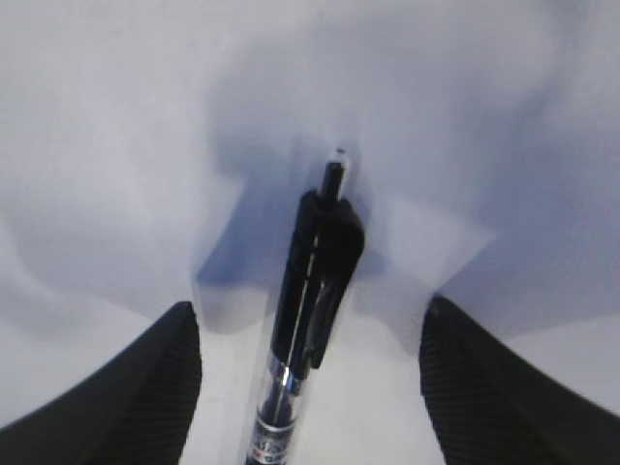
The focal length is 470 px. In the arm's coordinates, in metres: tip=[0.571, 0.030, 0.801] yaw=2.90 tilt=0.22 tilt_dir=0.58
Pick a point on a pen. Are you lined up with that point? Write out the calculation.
Pen: pixel (308, 308)
Going straight down, the gripper lands at: (307, 313)
Gap right in the image ≈ 0.001 m
Gap up in the image ≈ 0.008 m
Image right, in the arm's axes = (cos(yaw), sin(yaw)) = (cos(2.90), sin(2.90)) = (-0.971, 0.239)
Image up, in the arm's axes = (-sin(yaw), cos(yaw)) = (-0.239, -0.971)
Move = gap right · image right + gap up · image up = 0.001 · (-0.971, 0.239) + 0.008 · (-0.239, -0.971) = (-0.003, -0.008) m
New position = tip + move = (0.571, 0.030) + (-0.003, -0.008) = (0.568, 0.022) m
Length of the move = √((-0.003)² + (-0.008)²) = 0.009 m
Lined up (within 0.02 m)? 0.009 < 0.02, so yes
